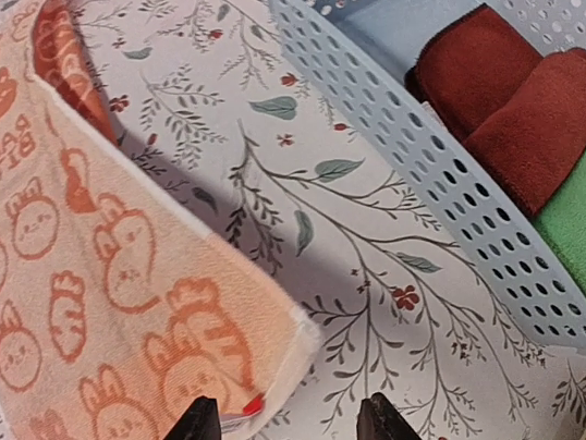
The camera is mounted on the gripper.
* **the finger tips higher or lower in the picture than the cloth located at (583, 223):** lower
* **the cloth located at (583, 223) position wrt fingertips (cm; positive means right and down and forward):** (15.7, -2.2, 7.4)
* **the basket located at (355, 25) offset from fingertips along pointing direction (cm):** 23.8
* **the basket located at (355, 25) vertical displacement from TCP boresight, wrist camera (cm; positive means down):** -11.6
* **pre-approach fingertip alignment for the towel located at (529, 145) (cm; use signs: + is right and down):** (13.2, -5.3)
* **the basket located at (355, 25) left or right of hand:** right
